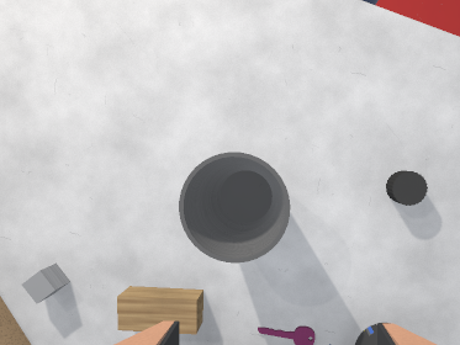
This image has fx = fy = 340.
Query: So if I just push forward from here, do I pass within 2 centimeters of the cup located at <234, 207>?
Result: no
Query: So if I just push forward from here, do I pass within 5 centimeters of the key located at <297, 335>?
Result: no
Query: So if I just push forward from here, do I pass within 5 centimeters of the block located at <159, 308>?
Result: no
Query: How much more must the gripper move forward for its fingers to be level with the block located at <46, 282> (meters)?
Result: 0.166 meters
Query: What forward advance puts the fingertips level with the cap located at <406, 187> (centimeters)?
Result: 16.4 centimeters
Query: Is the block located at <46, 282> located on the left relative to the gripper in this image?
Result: yes
